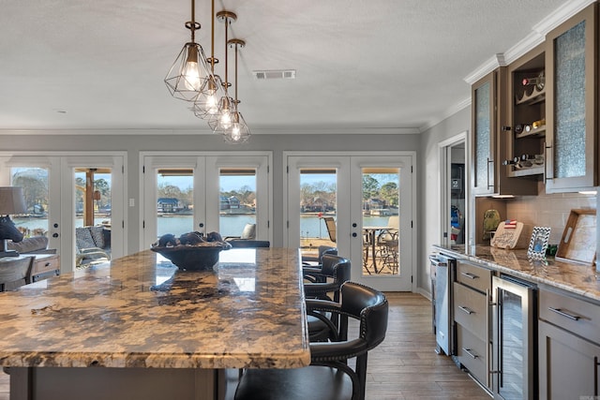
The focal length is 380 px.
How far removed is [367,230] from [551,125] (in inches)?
135

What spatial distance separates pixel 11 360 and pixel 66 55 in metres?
2.67

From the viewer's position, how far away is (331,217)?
5.51m

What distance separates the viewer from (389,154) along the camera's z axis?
548 cm

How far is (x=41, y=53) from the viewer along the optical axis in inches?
108

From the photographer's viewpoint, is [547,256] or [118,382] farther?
[547,256]

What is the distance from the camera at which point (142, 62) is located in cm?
291

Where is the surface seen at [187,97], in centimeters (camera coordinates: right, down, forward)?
(-113, -103, 384)

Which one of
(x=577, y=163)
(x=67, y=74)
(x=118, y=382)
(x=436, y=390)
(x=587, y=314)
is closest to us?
(x=118, y=382)

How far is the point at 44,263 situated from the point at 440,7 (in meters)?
3.90

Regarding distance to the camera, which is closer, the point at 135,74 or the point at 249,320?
the point at 249,320

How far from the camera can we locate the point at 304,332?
948 mm

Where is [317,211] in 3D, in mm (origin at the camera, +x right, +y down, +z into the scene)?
(251, 163, 5504)

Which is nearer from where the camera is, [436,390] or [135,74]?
[436,390]

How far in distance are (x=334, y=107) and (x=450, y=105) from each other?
1288 millimetres

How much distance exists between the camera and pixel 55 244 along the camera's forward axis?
5.50 meters

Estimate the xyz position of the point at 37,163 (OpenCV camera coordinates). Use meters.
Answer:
(-3.80, -0.53, 5.51)

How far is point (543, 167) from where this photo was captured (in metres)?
2.41

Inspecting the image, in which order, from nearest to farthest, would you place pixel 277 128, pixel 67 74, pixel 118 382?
pixel 118 382 → pixel 67 74 → pixel 277 128

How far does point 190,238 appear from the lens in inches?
74.8

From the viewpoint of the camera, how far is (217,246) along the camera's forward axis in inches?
72.7

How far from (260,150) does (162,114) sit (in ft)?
4.68

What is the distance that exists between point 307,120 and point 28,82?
2.98 m
